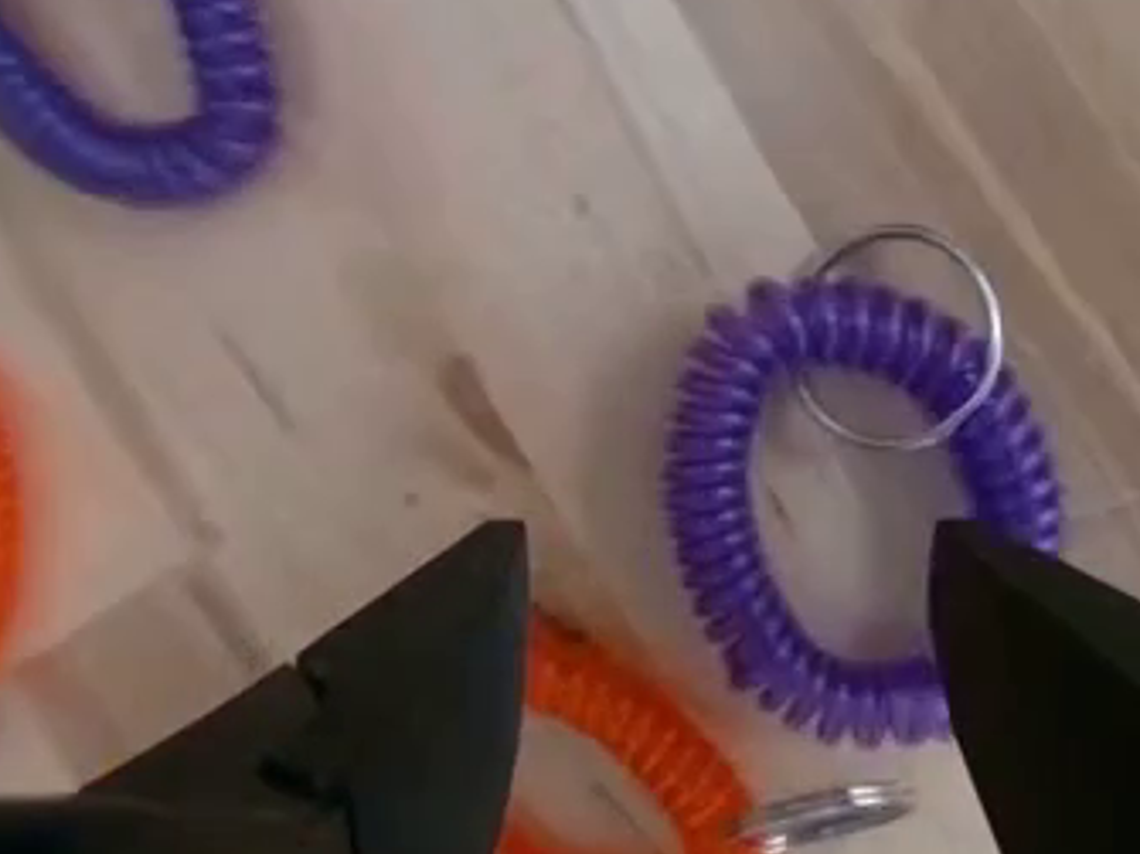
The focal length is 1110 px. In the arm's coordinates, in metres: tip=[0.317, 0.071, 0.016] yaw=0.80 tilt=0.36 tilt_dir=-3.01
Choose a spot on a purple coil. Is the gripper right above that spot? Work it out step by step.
Purple coil: pixel (852, 324)
Where the gripper would land: (784, 504)
Gap right in the picture ≈ 0.007 m
Gap up in the picture ≈ 0.023 m
Picture right, in the arm's axes = (cos(yaw), sin(yaw)) = (cos(0.80), sin(0.80)) = (0.697, 0.717)
Picture up, in the arm's axes = (-sin(yaw), cos(yaw)) = (-0.717, 0.697)
Move = gap right * picture right + gap up * picture up = 0.007 * (0.697, 0.717) + 0.023 * (-0.717, 0.697) = (-0.012, 0.021) m
Goal = tip + move = (0.317, 0.071) + (-0.012, 0.021) = (0.305, 0.092) m
Distance to move = sqrt((-0.012)^2 + 0.021^2) = 0.024 m
Lined up (within 0.02 m)? 0.024 >= 0.02, so no
